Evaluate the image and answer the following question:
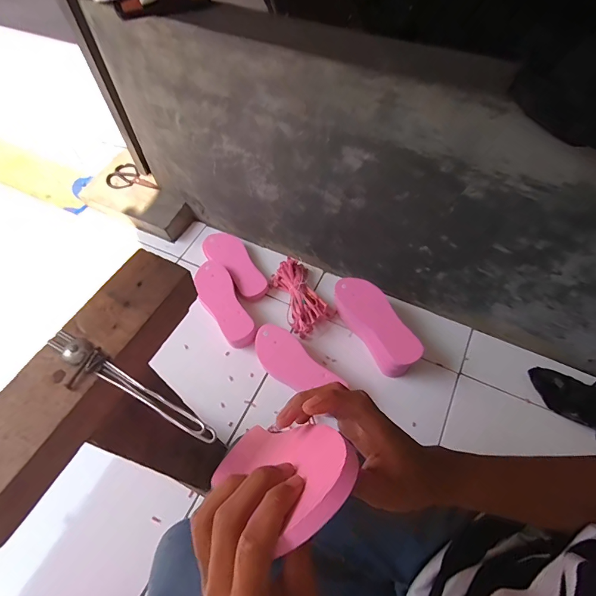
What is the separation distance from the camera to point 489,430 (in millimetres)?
779

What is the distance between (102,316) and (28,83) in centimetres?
196.8

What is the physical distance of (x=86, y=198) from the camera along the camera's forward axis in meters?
1.097

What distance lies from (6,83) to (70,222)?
3.308 feet

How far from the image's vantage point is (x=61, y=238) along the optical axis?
119.4 cm

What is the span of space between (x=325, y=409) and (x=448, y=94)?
484 mm

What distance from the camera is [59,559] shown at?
2.312 feet

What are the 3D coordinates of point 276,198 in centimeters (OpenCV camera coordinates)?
(-5.0, -23.4, 84.7)

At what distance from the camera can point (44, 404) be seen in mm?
242

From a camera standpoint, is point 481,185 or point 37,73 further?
point 37,73

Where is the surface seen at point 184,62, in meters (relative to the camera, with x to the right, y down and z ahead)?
(-0.216, -0.447, 0.685)

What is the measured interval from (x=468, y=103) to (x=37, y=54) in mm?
1986

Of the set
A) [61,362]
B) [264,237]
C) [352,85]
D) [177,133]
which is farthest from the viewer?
[264,237]

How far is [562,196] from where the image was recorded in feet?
1.782

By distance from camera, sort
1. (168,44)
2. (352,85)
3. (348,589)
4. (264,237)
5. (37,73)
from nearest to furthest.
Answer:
(348,589) < (352,85) < (168,44) < (264,237) < (37,73)

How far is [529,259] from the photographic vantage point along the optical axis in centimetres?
65.0

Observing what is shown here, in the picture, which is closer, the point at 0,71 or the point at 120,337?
the point at 120,337

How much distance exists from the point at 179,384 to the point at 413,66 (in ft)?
2.511

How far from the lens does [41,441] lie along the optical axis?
0.756 ft

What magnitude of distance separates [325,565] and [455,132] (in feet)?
2.020

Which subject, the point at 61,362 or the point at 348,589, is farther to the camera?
the point at 348,589

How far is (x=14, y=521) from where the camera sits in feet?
0.751

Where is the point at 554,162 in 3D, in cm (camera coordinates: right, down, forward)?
(36.3, -19.2, 50.9)
